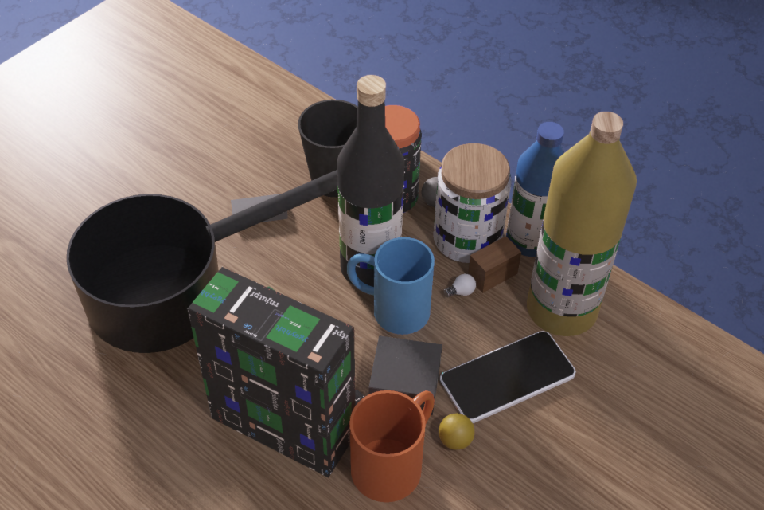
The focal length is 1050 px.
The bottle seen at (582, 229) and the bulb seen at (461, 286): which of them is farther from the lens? bulb
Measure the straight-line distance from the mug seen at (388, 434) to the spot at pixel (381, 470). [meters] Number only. 0.09
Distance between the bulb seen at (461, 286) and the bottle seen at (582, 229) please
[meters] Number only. 0.21
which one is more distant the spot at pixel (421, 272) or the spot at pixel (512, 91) spot at pixel (512, 91)
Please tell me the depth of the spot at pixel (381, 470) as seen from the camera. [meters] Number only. 1.07
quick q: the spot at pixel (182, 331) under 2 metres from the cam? Yes
